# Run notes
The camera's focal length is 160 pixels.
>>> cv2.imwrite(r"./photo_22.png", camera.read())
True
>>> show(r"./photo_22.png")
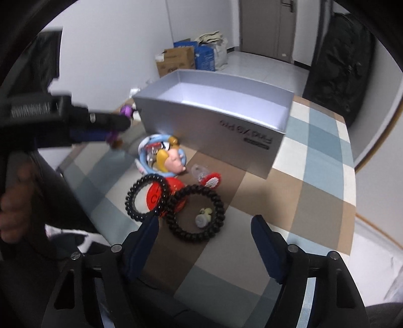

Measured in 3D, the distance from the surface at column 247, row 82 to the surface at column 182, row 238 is twenty centimetres.
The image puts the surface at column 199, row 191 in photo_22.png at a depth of thirteen centimetres.
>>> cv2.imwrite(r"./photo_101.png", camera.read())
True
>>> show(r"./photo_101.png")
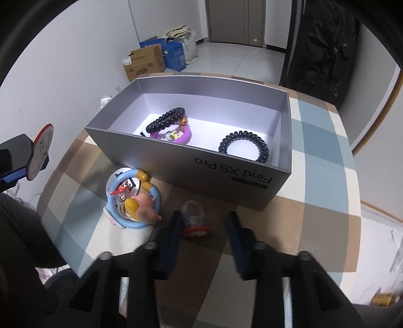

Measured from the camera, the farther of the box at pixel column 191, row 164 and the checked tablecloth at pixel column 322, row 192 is the checked tablecloth.
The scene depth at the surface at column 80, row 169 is seventeen centimetres.
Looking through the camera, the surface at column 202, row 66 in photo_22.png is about one hundred nine centimetres away.
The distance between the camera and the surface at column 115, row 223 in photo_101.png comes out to twelve centimetres.
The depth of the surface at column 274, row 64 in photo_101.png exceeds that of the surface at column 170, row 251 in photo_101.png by one hundred thirteen centimetres.
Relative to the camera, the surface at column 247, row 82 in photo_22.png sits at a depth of seventeen centimetres.
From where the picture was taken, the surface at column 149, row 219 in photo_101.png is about eleven centimetres away.
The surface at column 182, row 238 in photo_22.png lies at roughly twelve centimetres from the camera.
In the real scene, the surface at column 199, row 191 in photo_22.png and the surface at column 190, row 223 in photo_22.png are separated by three centimetres, point to point.
